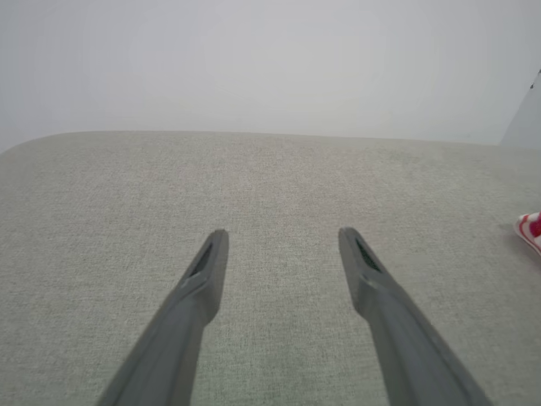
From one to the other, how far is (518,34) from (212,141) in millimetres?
687

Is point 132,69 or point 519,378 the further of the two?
point 132,69

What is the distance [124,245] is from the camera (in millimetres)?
240

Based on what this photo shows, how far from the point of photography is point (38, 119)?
0.58 meters

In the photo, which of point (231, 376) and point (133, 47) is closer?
point (231, 376)

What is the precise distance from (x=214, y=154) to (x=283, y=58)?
298mm

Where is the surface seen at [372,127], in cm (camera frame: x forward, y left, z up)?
(65.5, -24.6, 18.2)

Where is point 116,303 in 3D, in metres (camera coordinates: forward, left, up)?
(0.199, 0.105, -0.069)

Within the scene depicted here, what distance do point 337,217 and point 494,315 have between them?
14.2cm

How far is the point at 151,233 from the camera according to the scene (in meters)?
0.25

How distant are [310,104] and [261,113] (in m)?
0.11

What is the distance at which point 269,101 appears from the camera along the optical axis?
0.59 metres

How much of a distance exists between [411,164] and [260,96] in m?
0.35

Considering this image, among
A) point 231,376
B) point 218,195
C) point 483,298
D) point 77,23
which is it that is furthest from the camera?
point 77,23

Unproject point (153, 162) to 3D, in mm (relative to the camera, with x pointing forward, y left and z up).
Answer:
(352, 144, 51)

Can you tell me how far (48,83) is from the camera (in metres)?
0.54

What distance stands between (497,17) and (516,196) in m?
0.46

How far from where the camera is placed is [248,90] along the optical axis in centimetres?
57.8

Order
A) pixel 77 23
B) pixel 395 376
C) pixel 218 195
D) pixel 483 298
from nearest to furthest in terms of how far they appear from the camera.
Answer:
pixel 395 376, pixel 483 298, pixel 218 195, pixel 77 23

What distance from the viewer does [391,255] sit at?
0.774ft

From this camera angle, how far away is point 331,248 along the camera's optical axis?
239 millimetres

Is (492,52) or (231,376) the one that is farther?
(492,52)

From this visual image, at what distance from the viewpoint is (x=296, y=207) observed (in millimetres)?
280
